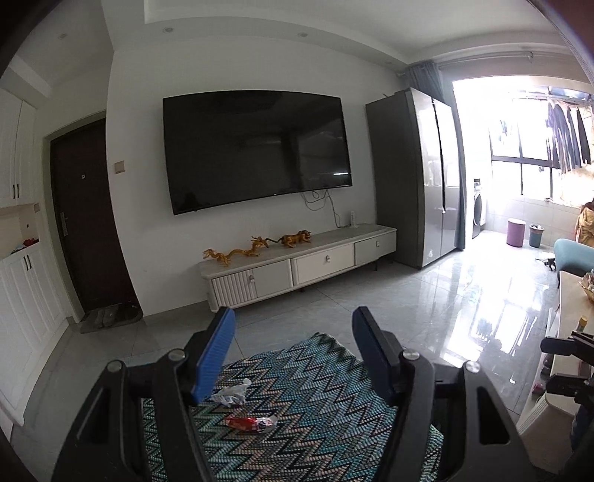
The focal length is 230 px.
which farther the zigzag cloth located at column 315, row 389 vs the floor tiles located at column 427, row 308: The floor tiles
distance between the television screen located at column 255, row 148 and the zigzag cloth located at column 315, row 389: 1.61 m
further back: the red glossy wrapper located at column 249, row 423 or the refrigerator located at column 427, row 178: The refrigerator
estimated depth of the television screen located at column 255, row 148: 1.60 m
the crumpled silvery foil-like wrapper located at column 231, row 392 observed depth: 0.43 m
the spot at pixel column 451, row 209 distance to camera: 2.08 m
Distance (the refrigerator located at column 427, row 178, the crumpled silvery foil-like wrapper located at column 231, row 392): 2.12 m
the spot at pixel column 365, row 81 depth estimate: 1.97 m
